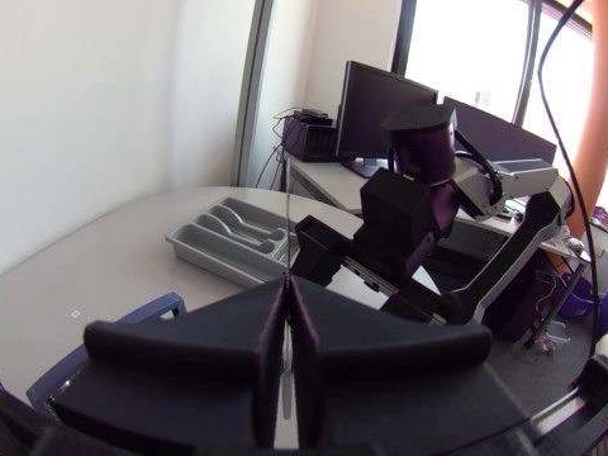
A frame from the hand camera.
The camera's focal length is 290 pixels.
**Question:** Compared with the spot at [352, 232], is the spot at [274, 179] closer to the camera? True or false?
**Answer:** false

**Question:** Tell me if the spot at [422, 280] is farther away than the spot at [198, 117]. True or false?
**Answer:** false

**Question:** How much distance separates the camera from the spot at [404, 10]? Tell me briefly.
**Answer:** The spot at [404, 10] sits 1.670 metres from the camera.

